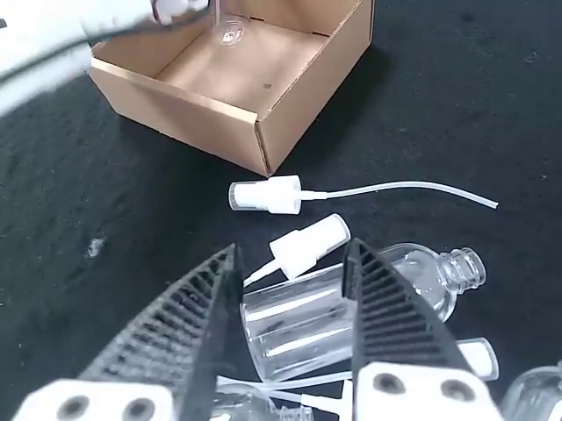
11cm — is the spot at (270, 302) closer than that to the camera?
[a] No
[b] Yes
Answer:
[a]
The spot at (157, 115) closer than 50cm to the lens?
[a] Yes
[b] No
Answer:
[a]
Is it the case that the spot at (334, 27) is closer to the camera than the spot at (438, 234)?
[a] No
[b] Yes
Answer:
[a]
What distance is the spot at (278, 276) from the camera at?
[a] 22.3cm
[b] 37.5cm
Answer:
[a]
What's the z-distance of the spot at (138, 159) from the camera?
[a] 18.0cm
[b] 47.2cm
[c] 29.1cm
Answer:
[c]
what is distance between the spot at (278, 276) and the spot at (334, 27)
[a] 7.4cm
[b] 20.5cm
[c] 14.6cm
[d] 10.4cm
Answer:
[b]
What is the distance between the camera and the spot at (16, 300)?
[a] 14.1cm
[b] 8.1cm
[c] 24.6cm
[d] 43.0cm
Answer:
[c]
